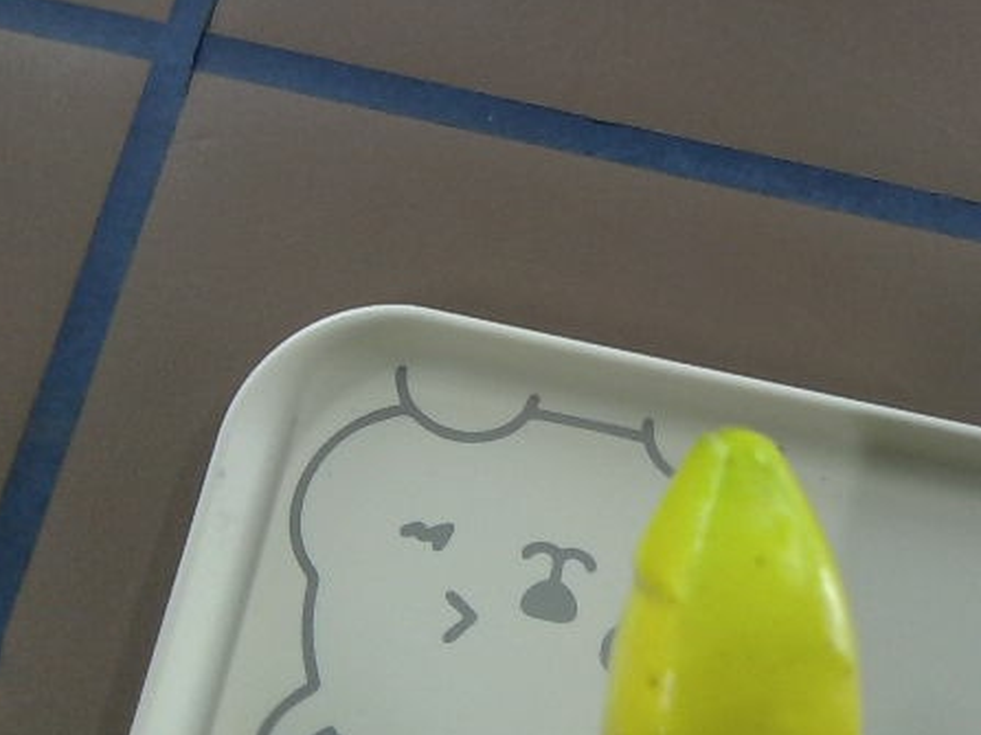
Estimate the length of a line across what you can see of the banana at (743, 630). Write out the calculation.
Actual span ≈ 3.1 cm
Endpoints: (619, 630), (852, 630)
Apparent span = 852 - 619 = 233 px
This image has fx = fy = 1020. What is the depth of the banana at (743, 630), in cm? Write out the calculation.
Depth = focal length * actual span / apparent span = 1020 * 3.1 / 233 = 13.6 cm
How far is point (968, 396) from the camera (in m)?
0.231
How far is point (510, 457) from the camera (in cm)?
22.0
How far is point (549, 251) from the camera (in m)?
0.233
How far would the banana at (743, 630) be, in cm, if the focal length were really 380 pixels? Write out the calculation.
Depth = focal length * actual span / apparent span = 380 * 3.1 / 233 = 5.1 cm
